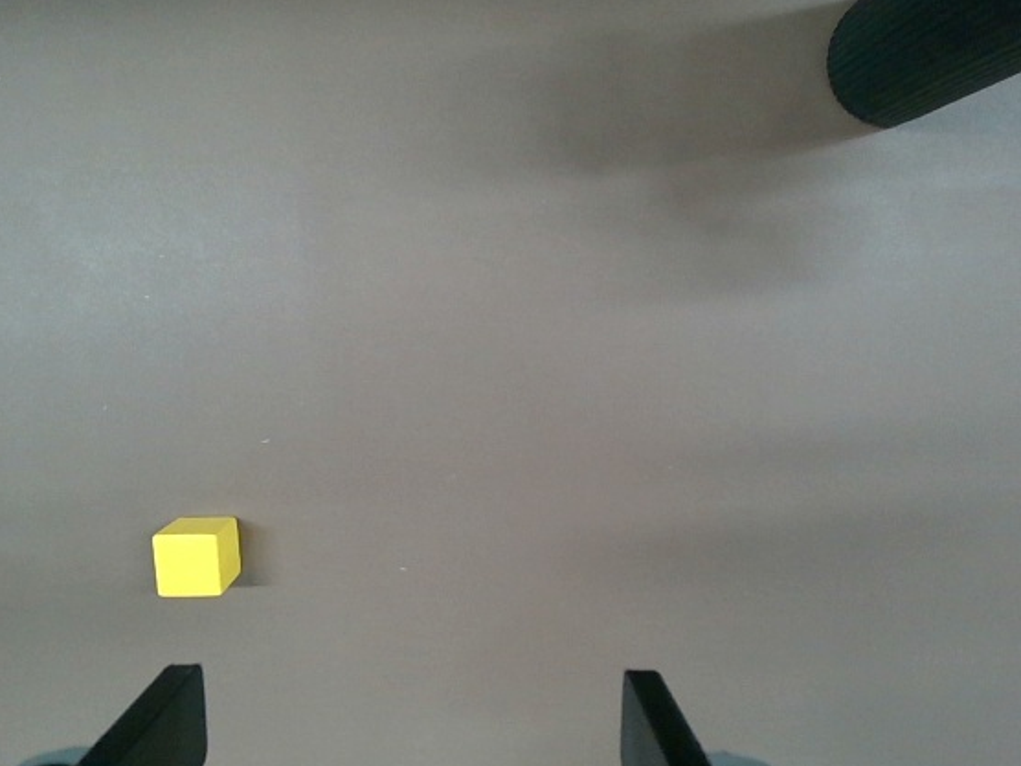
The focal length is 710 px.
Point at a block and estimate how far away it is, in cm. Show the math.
Pixel: (195, 550)
Endpoints: (155, 556), (239, 556)
Apparent size = 239 - 155 = 84 px
Real size ≈ 6.3 cm
Depth = focal length · real size / apparent size = 710 · 6.3 / 84 = 53.2 cm
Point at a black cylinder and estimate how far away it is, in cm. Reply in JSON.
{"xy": [913, 48], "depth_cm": 41.4}
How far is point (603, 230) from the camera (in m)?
0.540
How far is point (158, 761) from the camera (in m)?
0.128
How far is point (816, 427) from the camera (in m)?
0.561
